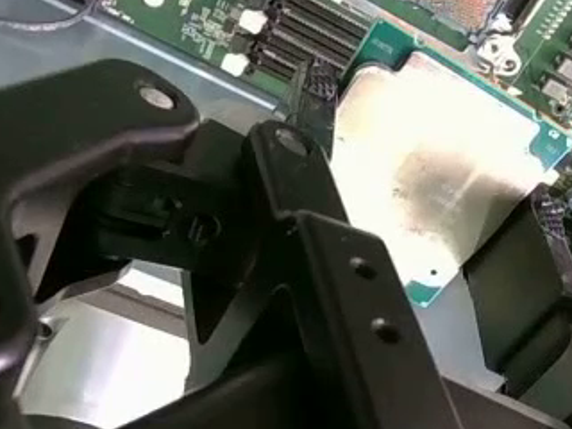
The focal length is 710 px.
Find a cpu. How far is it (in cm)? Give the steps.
Position in the image: (438, 165)
Opposite edges: (347, 93), (494, 229)
Size in pixels = sqrt((494 - 347)^2 + (229 - 93)^2) = 200 px
Real size: about 4.4 cm
Distance = focal length * real size / size in pixels = 710 * 4.4 / 200 = 15.6 cm
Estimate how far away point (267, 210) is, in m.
0.103
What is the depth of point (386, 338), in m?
0.088
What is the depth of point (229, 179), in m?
0.114
